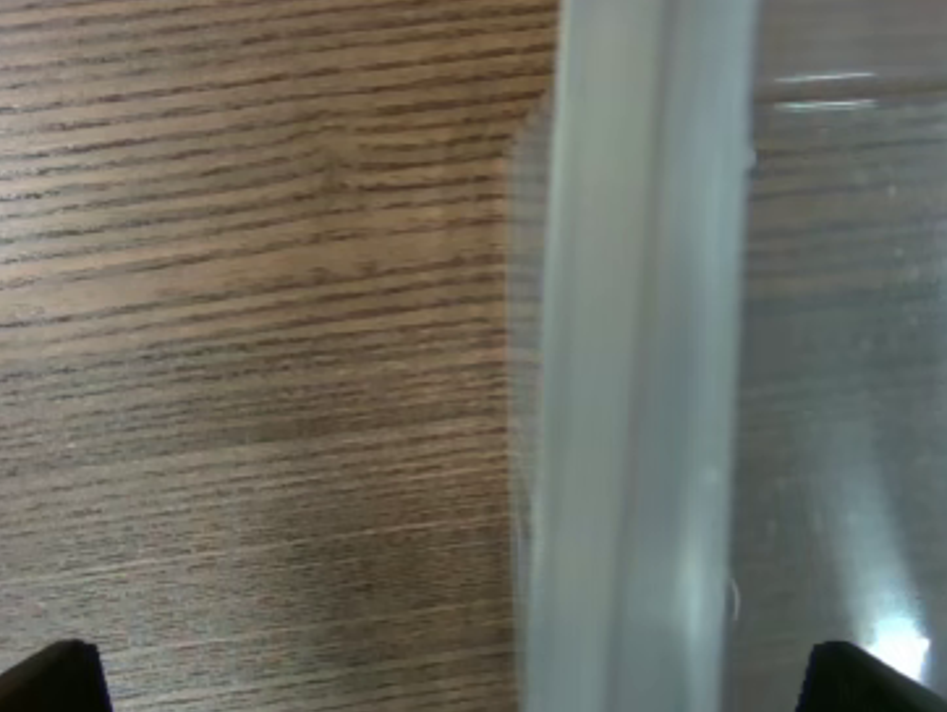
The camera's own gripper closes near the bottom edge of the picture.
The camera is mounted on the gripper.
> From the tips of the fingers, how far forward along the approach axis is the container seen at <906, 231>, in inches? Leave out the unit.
2.4
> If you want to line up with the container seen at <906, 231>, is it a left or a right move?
right
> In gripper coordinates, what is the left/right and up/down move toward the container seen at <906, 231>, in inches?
right by 2.8, then up by 1.4
